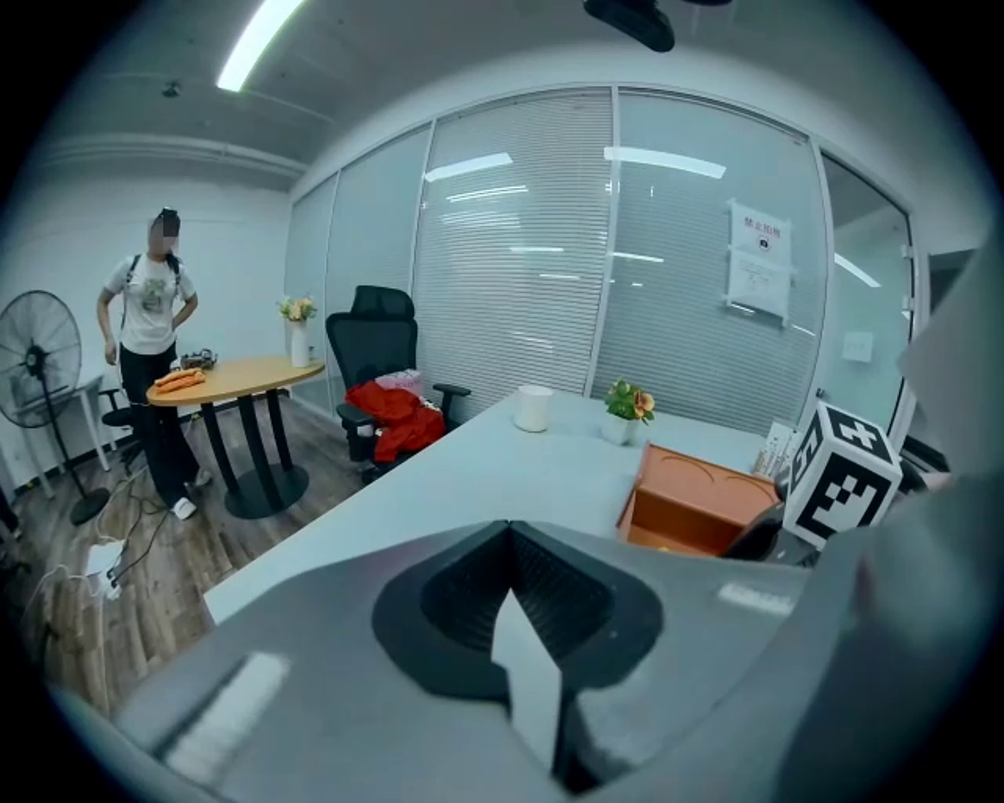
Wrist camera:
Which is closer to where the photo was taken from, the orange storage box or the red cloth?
the orange storage box

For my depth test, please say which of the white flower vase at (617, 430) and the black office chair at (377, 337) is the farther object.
the black office chair

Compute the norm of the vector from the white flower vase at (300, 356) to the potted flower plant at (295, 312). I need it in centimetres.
21.5 cm

